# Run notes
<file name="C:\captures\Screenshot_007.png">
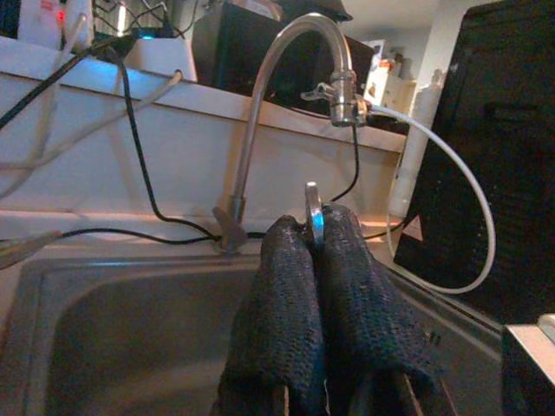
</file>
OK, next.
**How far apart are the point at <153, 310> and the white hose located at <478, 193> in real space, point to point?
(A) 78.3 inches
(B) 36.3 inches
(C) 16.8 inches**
C

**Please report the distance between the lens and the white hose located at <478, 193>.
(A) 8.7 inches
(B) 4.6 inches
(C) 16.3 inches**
C

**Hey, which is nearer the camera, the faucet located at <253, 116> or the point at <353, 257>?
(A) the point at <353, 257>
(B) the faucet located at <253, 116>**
A

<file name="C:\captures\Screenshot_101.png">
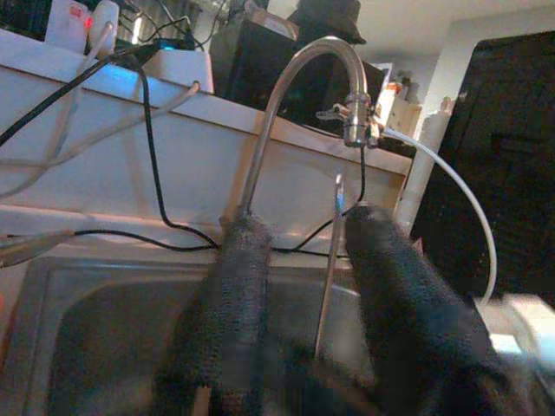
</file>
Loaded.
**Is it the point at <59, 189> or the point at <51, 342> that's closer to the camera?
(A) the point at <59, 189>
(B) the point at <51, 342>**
B

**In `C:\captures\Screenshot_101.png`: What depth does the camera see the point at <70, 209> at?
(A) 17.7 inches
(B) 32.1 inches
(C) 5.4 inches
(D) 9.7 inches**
A

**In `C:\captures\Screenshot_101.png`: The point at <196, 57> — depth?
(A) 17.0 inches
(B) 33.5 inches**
A

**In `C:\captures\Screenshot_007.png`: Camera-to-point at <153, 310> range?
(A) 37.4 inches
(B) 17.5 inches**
B

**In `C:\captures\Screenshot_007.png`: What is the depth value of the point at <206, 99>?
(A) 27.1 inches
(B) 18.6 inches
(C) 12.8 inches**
B

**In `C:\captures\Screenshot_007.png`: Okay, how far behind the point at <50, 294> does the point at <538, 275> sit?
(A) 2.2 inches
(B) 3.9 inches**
B

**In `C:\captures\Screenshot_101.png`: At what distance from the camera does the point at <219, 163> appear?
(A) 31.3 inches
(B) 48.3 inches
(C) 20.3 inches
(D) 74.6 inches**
C

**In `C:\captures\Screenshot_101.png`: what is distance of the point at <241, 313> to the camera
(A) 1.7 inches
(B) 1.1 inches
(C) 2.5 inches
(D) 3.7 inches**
C

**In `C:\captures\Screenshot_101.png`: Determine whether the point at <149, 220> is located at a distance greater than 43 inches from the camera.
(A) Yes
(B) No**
B

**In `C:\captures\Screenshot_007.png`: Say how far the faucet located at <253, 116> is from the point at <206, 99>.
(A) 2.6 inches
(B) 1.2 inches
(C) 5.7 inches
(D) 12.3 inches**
A

